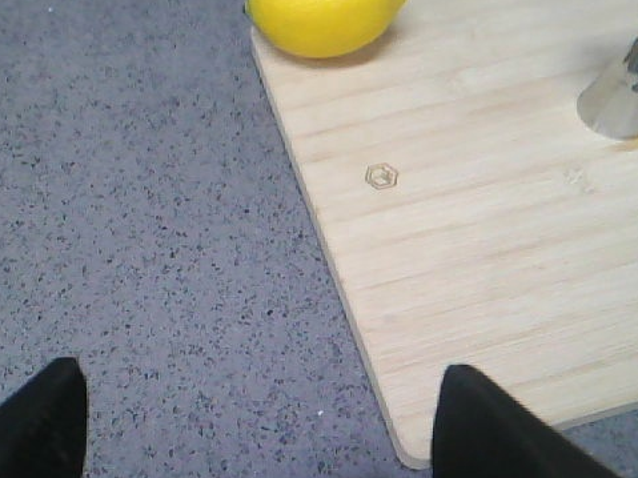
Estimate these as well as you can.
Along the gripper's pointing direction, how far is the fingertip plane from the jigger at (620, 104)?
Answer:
Around 0.242 m to go.
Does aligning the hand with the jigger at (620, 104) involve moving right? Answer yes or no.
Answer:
Yes.
